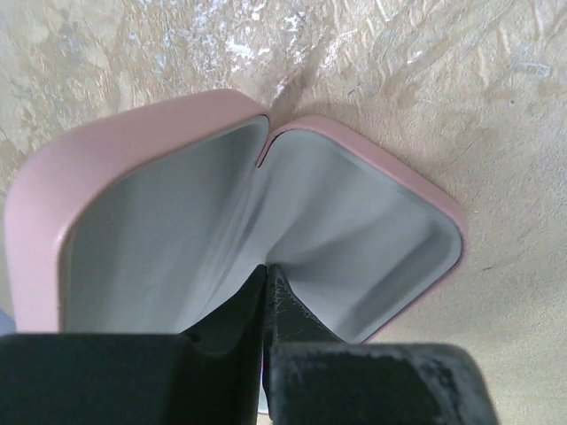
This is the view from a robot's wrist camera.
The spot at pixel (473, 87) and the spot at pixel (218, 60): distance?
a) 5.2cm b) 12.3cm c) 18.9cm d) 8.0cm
d
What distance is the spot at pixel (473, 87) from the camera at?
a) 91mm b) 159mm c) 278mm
a
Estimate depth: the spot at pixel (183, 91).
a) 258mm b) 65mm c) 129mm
c
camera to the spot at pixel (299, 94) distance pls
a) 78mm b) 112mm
b
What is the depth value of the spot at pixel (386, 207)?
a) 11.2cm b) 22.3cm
a
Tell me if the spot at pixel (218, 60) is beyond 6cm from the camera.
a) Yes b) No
a
